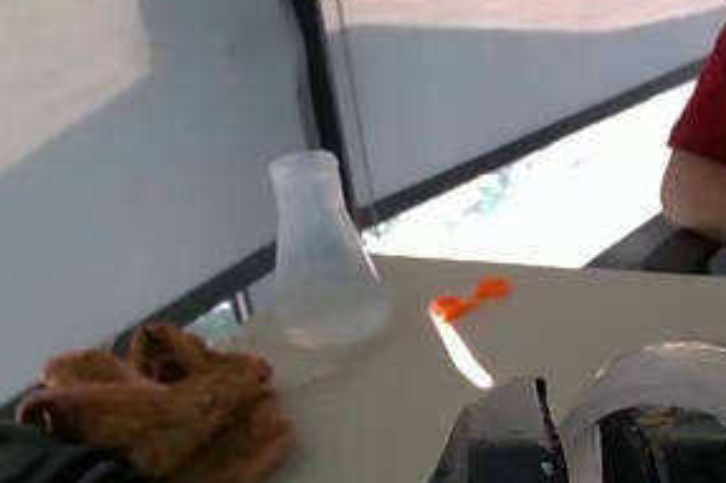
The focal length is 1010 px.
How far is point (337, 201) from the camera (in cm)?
70.5
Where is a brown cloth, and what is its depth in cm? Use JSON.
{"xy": [193, 415], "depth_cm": 56.9}
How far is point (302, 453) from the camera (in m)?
0.58
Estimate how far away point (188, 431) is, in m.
0.56
